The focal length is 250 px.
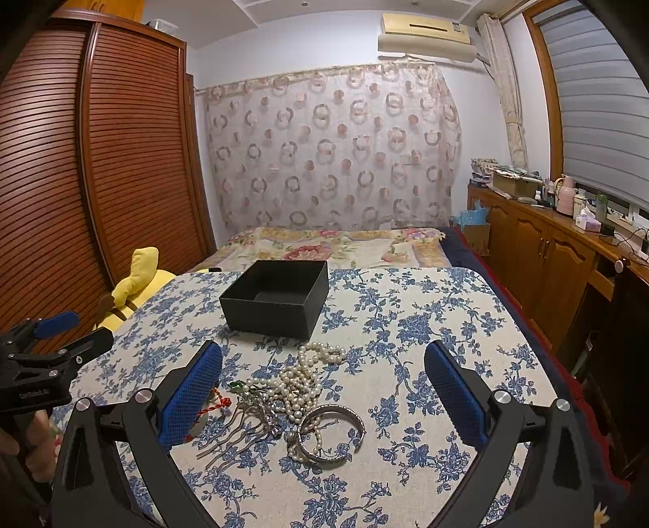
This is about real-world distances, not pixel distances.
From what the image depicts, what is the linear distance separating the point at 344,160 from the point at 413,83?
98.1 centimetres

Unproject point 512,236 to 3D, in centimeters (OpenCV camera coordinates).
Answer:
(127.2, -24.9, 131.9)

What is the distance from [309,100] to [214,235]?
5.124 feet

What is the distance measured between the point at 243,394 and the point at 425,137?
2.239 meters

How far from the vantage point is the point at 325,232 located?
156.3cm

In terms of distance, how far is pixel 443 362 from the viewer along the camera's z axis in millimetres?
86

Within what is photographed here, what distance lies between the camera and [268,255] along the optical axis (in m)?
1.333

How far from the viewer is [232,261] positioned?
122.1cm

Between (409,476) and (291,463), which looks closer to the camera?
(409,476)

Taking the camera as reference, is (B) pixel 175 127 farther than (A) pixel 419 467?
Yes

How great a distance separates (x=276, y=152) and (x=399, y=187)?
1.128m

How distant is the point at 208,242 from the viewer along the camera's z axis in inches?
57.65

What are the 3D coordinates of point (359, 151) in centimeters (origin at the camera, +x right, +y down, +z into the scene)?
(31.3, -104.6, 194.9)

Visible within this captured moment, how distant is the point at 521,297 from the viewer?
123.8 cm

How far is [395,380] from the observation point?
0.248 m

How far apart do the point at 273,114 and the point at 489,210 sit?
1977mm

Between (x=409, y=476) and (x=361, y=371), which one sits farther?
(x=361, y=371)

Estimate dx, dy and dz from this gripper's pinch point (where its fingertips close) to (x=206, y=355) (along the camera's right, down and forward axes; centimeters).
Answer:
(-5.0, -0.2, -3.7)

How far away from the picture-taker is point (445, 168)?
1.866 metres

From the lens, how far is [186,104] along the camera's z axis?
106.1cm

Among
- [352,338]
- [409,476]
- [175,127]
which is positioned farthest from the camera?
[175,127]

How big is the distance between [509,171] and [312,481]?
193.6 centimetres

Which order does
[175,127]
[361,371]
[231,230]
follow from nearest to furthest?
[361,371]
[175,127]
[231,230]

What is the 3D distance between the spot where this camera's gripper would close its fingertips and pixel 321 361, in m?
0.172

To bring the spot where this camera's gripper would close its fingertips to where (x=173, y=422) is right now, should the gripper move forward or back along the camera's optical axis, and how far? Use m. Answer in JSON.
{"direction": "back", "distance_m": 0.069}

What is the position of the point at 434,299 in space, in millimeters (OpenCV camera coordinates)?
(178, 41, 370)

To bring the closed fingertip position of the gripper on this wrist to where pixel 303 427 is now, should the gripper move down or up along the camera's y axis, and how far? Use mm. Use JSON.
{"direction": "down", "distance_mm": 107}
